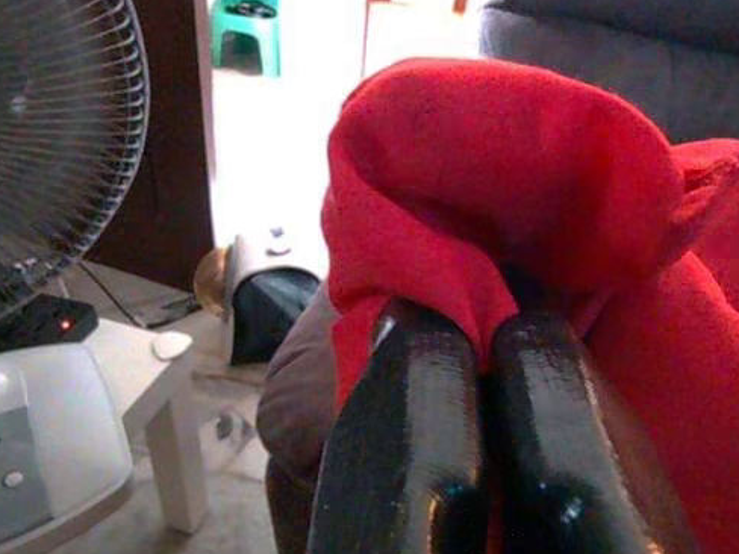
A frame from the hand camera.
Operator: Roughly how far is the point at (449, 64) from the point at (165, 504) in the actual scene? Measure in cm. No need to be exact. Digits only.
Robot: 96
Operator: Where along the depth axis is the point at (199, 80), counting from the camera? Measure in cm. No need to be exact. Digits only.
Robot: 109
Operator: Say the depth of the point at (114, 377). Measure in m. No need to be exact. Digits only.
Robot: 0.72
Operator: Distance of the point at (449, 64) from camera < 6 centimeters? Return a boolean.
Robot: false
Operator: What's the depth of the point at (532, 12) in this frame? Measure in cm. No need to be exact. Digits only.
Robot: 81
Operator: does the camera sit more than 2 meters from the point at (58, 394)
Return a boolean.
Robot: false
